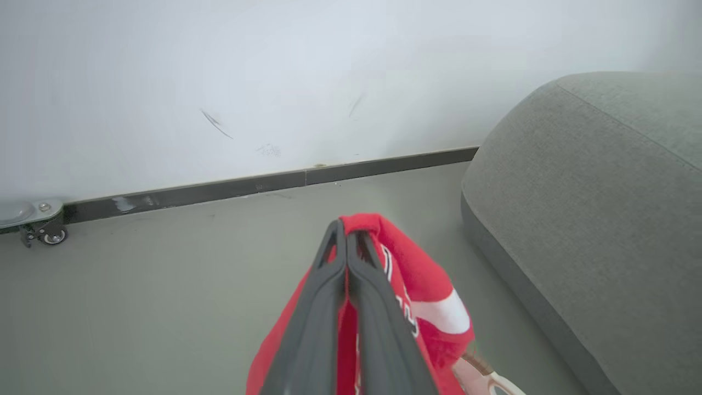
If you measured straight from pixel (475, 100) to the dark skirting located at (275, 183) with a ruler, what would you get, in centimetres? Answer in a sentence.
From pixel (475, 100) to the dark skirting located at (275, 183) it is 52.4 centimetres.
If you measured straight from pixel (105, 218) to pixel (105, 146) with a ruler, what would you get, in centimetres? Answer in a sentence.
From pixel (105, 218) to pixel (105, 146) it is 17.0 centimetres.
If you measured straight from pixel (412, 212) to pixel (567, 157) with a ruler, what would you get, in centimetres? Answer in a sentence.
From pixel (412, 212) to pixel (567, 157) it is 34.5 centimetres.
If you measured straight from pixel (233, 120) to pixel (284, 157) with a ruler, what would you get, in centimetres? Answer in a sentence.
From pixel (233, 120) to pixel (284, 157) it is 12.9 centimetres.
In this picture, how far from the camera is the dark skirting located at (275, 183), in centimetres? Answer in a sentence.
The estimated depth of the dark skirting located at (275, 183) from the camera is 61.9 centimetres.
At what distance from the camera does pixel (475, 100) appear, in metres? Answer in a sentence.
In camera coordinates, pixel (475, 100) has a depth of 0.639 metres.
